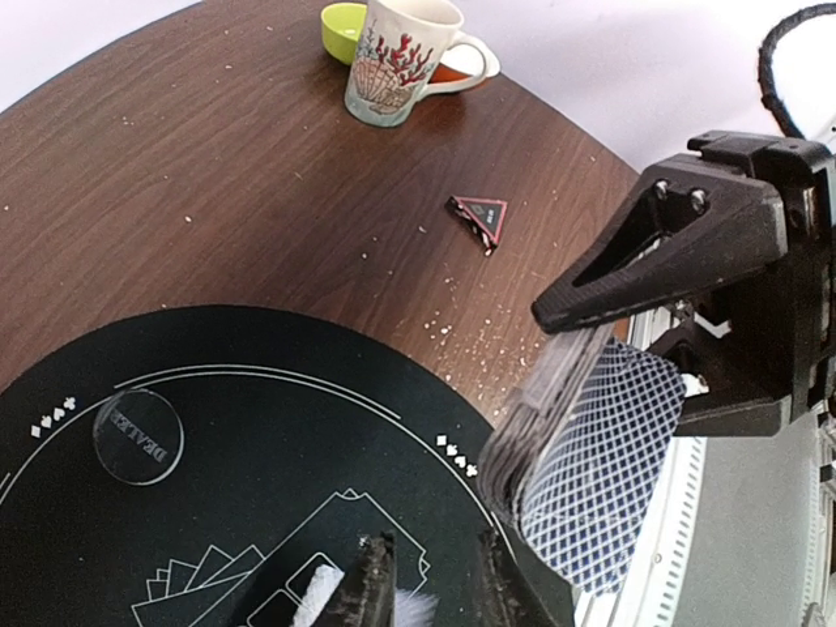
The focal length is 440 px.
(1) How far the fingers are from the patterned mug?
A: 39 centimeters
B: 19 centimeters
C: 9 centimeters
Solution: A
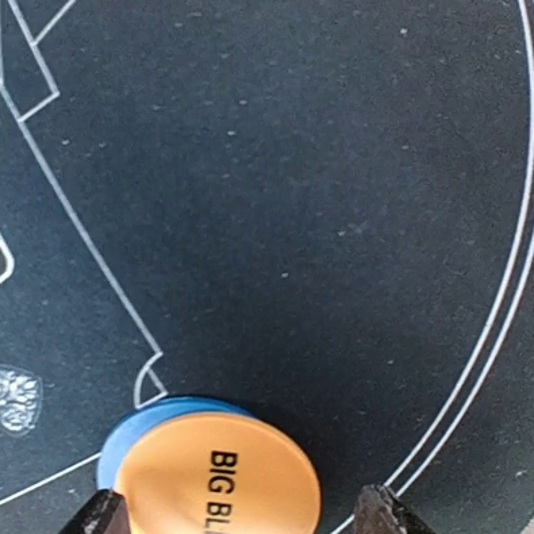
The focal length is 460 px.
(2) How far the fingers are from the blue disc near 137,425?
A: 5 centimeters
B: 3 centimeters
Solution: B
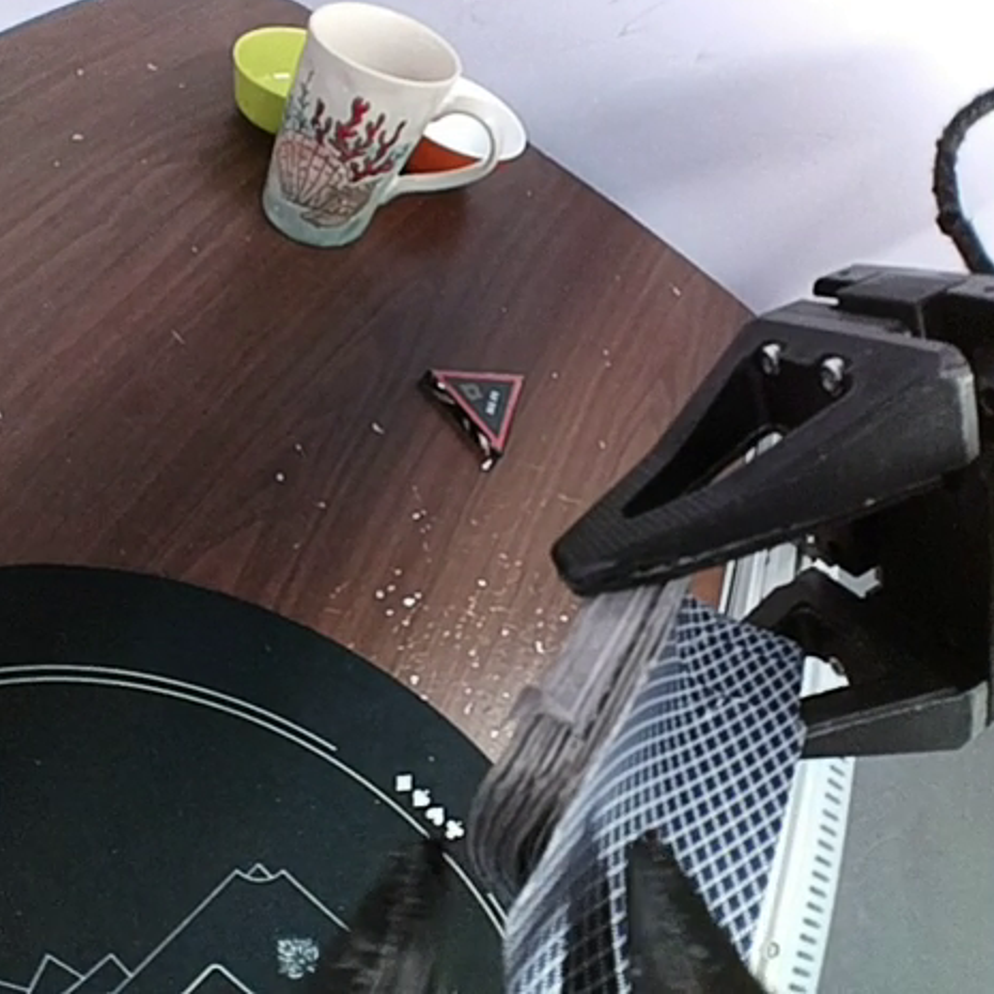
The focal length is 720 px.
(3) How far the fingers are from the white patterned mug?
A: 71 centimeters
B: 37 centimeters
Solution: B
